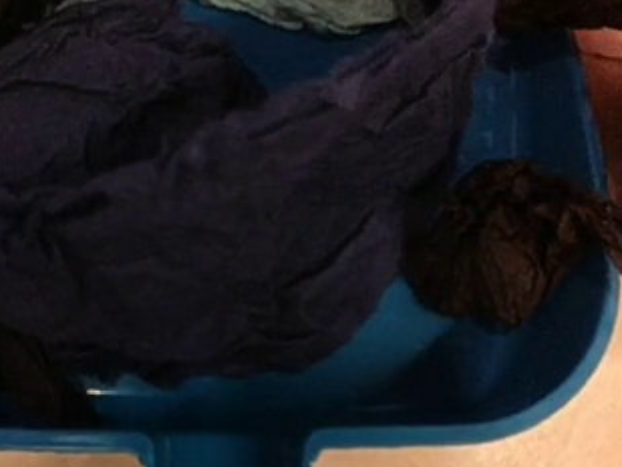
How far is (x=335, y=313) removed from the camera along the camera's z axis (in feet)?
0.297

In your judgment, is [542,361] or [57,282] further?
[542,361]

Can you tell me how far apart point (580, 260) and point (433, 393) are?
1.26 inches

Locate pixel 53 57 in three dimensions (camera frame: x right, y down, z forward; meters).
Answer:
(-0.028, -0.020, 0.075)

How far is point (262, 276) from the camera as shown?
0.076 m

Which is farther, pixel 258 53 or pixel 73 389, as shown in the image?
pixel 258 53

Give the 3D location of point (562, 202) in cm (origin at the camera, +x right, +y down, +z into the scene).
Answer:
(3.6, -0.5, 9.8)

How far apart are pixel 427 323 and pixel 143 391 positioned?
0.047 m

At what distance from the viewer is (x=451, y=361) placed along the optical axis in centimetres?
11.4

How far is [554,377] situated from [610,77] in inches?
2.97

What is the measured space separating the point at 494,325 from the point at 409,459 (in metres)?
0.031

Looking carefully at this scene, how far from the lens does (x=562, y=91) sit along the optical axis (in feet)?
0.362

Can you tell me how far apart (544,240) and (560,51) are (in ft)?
0.112

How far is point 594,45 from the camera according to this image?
0.143 metres

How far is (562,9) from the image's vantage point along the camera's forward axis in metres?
0.105

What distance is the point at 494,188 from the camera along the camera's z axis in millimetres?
102

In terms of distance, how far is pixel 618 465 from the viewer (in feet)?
0.413

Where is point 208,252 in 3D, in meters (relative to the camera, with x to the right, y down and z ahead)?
(-0.010, 0.002, 0.070)

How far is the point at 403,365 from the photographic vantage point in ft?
0.370

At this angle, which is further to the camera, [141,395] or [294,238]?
[141,395]
